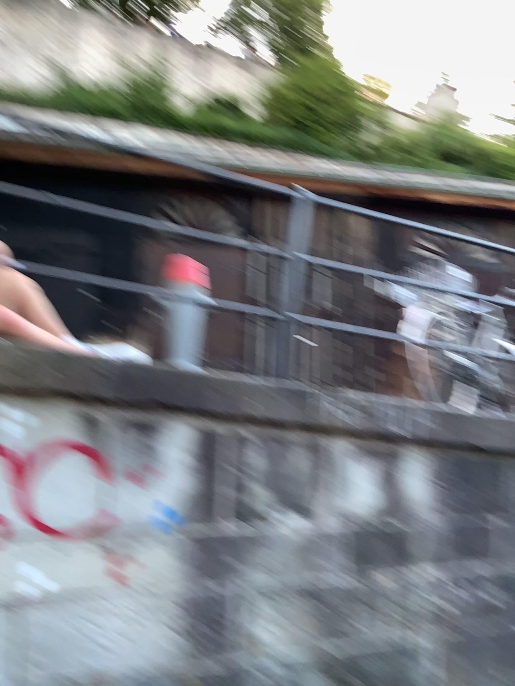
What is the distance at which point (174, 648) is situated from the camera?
215 cm

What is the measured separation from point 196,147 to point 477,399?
1.85 meters

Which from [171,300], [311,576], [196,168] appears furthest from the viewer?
[171,300]

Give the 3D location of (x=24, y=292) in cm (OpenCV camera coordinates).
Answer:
(-125, -23, 306)

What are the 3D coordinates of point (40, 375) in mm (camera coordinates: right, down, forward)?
(-785, 144, 2072)

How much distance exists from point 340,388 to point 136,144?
142cm

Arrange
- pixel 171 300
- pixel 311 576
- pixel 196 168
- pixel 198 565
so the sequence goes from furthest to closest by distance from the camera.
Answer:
pixel 171 300
pixel 196 168
pixel 311 576
pixel 198 565

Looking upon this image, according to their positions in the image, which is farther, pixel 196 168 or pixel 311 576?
pixel 196 168

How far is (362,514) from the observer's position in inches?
101

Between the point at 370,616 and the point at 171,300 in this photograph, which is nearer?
the point at 370,616

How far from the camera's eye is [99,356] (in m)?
2.16

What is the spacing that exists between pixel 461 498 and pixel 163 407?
61.0 inches

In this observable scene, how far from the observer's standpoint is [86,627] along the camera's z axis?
80.7 inches

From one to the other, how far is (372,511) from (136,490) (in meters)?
1.08

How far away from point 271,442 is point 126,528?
26.6 inches

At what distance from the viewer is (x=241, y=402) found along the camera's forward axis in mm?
2350

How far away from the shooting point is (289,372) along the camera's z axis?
2684mm

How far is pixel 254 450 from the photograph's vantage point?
240 centimetres

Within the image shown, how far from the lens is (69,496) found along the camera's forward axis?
2090 millimetres

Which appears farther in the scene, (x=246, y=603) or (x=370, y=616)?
(x=370, y=616)

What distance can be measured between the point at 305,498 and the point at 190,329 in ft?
4.36

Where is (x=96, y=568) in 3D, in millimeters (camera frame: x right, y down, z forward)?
(-587, 855, 2096)

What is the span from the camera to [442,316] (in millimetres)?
3619
